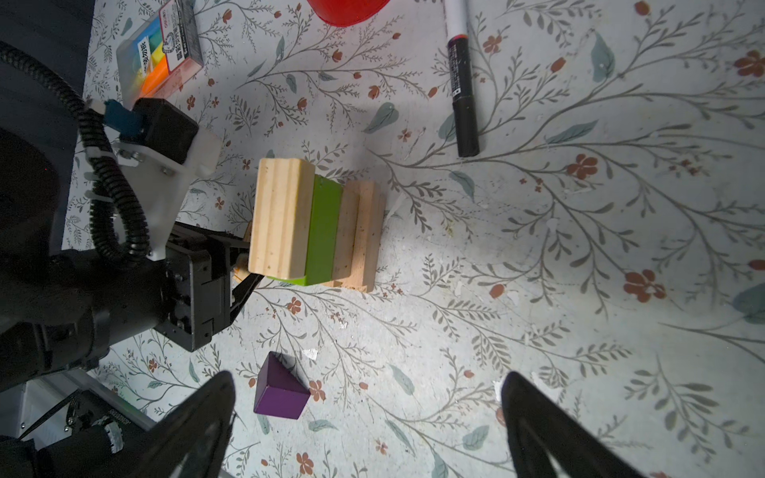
Pulled directly away from the camera, would the purple block located at (283, 395) lead the way ahead of the lime-green block located at (328, 191)?
Answer:
Yes
From the camera's view, which way would the purple block located at (283, 395) have to be slid to move it toward the gripper, right or left?
Answer:
Right
If you slide a card upward over the picture from the bottom, which of the lime-green block located at (328, 191) or the purple block located at (283, 395) disappears later?
Answer:
The lime-green block
